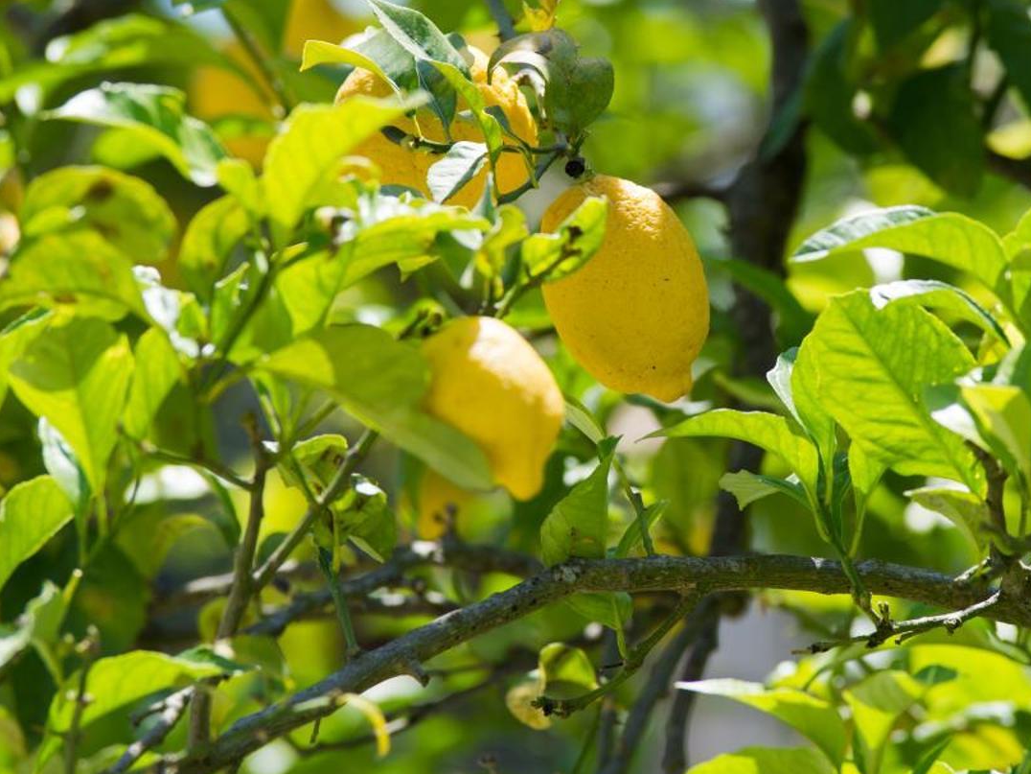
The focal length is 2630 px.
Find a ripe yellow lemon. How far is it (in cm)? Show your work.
Location: (632, 293)
Edges: (611, 177), (653, 398)
Apparent span = sqrt((653 - 611)^2 + (398 - 177)^2) = 225 px
Actual span ≈ 8.2 cm
Depth = focal length * actual span / apparent span = 2630 * 8.2 / 225 = 95.8 cm
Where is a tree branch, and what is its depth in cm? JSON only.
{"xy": [713, 582], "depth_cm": 93.2}
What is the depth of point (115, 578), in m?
1.24
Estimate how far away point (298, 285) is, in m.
0.88
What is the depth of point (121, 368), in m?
0.91
